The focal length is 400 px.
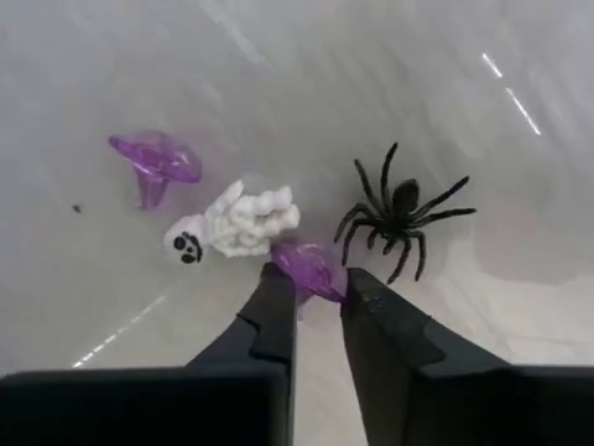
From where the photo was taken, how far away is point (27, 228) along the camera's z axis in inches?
4.57

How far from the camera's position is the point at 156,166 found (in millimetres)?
104

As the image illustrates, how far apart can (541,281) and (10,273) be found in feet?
0.498

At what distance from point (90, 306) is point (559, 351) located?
0.135m

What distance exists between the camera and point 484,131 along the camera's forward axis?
0.091 m

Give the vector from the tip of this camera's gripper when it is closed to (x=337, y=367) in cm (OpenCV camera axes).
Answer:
(0.2, 2.4, 1.0)

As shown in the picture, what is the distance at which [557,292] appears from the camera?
103mm

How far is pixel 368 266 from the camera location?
0.349 feet

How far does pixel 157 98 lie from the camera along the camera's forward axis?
0.098m

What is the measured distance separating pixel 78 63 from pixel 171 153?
31 mm

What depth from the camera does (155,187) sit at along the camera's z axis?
0.348 feet

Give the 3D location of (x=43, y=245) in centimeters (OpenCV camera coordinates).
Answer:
(-7.5, 0.7, 11.7)

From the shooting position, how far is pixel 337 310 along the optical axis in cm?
11.3

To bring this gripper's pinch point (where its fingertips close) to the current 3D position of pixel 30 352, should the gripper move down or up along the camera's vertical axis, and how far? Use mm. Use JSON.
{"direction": "down", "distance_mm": 25}

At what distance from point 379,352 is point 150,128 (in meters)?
0.075

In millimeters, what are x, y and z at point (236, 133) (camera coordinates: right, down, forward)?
(-15, -22, 99)

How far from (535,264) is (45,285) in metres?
0.139

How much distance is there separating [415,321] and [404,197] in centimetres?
3.4

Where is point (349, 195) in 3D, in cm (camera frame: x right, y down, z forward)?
(1.3, -0.7, 10.0)

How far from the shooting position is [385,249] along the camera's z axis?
0.340 feet

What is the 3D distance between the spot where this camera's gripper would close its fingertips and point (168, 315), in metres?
0.050

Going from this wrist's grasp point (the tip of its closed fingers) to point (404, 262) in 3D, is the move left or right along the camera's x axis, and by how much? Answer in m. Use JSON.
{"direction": "right", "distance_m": 0.018}

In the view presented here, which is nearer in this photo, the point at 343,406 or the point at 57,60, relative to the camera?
the point at 57,60

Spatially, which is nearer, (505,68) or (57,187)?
(505,68)

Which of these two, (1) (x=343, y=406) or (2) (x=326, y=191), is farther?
(1) (x=343, y=406)
